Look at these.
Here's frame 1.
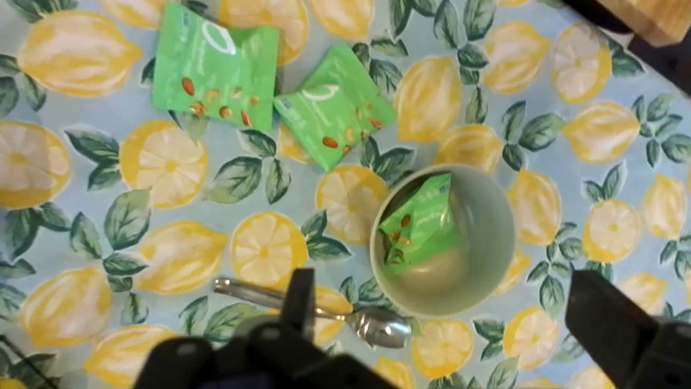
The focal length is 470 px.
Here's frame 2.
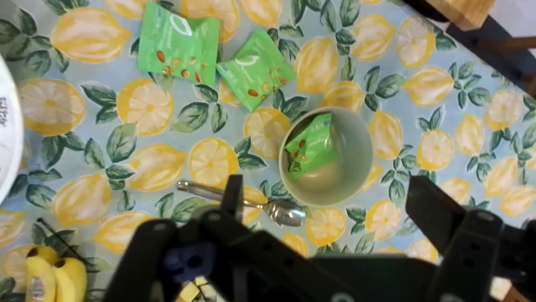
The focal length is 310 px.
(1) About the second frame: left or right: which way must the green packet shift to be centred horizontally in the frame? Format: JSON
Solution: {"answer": "right"}
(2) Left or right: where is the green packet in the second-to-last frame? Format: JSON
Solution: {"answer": "left"}
